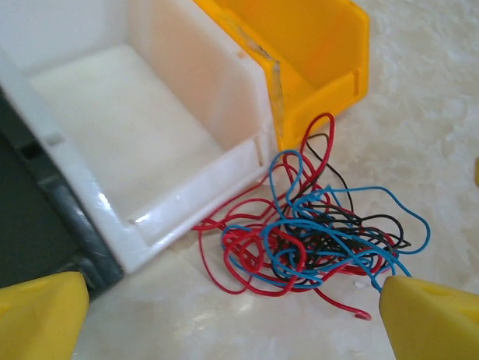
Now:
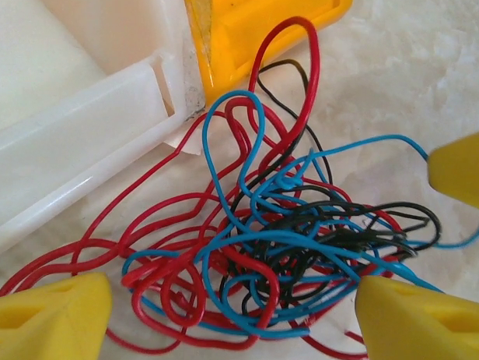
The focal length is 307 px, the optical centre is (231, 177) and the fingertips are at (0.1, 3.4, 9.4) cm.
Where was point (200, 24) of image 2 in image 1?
[278, 118]
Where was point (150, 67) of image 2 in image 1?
[253, 142]
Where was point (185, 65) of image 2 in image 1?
[270, 139]
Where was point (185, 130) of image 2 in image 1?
[266, 173]
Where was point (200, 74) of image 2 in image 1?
[277, 143]
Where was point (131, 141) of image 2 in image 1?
[241, 179]
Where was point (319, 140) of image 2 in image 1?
[347, 180]
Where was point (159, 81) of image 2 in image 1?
[257, 149]
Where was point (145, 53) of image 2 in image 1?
[249, 134]
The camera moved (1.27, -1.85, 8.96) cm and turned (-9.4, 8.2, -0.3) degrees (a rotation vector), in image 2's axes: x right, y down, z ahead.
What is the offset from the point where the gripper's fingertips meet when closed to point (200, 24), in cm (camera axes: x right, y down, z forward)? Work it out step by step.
In image 1: (278, 118)
Lens distortion: small
Without the rotation = (278, 118) rotated by (9.4, -8.2, 0.3) degrees = (235, 65)
Shift in y = 65 - 24 = 41 px
Pixels from centre = 65 - 177 = -112 px
Depth = (focal length * move down - pixels from centre * move ahead) / shift = (307 * (-1.85) - (-112) * 8.96) / 41 = (-567.95 - (-1003.52)) / 41 = 435.57 / 41 = 10.6 cm
Right of the camera = (x - centre x) * depth / focal length = (200 - 231) * 10.6 / 307 = -1.1 cm
Down from the camera = (y - centre y) * depth / focal length = (24 - 177) * 10.6 / 307 = -5.3 cm
Offset = (right, down, depth) - fingertips = (-1.1, -5.3, 10.6) - (0.1, 3.4, 9.4) = (-1.2, -8.7, 1.2) cm
Between the fingers? no
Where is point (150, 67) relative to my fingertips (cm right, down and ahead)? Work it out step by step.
In image 1: (253, 142)
Lens distortion: small
Without the rotation = (253, 142) rotated by (9.4, -8.2, 0.3) degrees = (209, 89)
Shift in x = 209 - 150 = 59 px
Pixels from centre = 209 - 231 = -22 px
Depth = (focal length * move right - pixels from centre * move ahead) / shift = (307 * 1.27 - (-22) * 8.96) / 59 = (389.89 - (-197.12)) / 59 = 587.01 / 59 = 9.9 cm
Right of the camera = (x - centre x) * depth / focal length = (150 - 231) * 9.9 / 307 = -2.6 cm
Down from the camera = (y - centre y) * depth / focal length = (67 - 177) * 9.9 / 307 = -3.5 cm
Offset = (right, down, depth) - fingertips = (-2.6, -3.5, 9.9) - (0.1, 3.4, 9.4) = (-2.7, -6.9, 0.5) cm
Between the fingers? no
